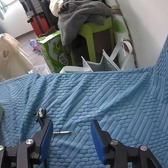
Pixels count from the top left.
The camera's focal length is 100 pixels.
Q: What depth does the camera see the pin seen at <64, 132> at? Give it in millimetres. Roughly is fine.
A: 197 millimetres from the camera.
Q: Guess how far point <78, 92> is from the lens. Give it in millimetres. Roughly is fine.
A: About 251 millimetres from the camera.
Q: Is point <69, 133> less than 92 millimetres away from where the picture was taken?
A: no
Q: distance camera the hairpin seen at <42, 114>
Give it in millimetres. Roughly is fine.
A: 215 millimetres or so.
